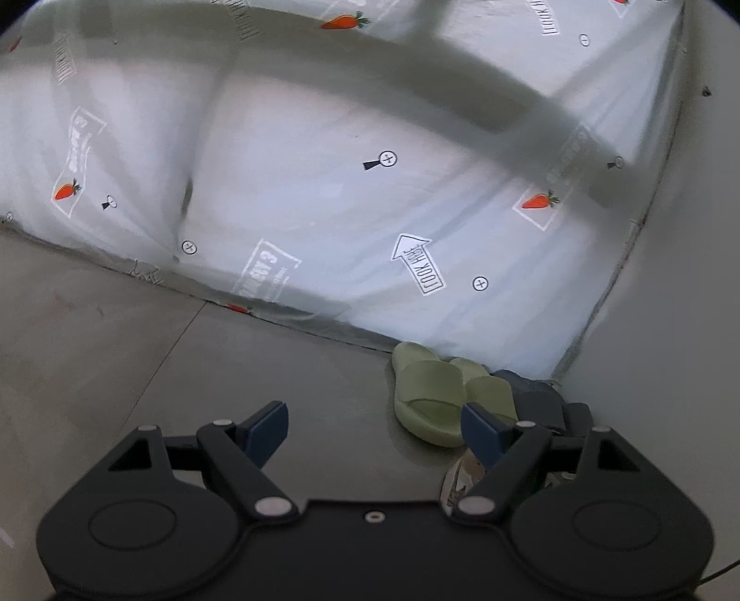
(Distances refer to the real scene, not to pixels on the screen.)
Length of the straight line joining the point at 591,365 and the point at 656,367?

~18 centimeters.

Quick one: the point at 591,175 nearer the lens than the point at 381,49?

No.

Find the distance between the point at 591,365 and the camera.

~66 centimeters.

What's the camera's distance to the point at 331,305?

~64 centimeters.

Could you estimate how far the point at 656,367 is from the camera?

~49 centimeters.

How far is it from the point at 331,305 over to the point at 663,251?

~71 centimeters.

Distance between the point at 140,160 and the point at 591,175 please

~85 centimeters.

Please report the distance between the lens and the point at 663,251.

~53 centimeters.

